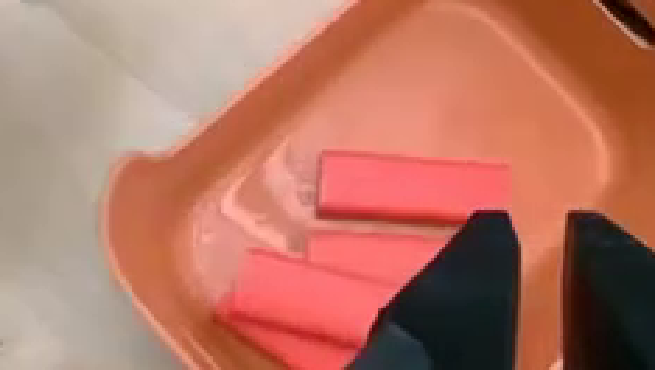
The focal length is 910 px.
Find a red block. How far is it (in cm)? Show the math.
Location: (396, 189)
Endpoints: (321, 183), (508, 194)
Size in the image = √((508 − 321)² + (194 − 183)²) = 187 px
True size ≈ 7.5 cm
Depth = focal length × true size / size in the image = 910 × 7.5 / 187 = 36.5 cm
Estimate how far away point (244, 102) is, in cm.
32.5
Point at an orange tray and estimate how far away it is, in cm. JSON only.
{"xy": [513, 54], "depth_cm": 39.8}
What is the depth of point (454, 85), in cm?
39.0
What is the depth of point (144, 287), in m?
0.286
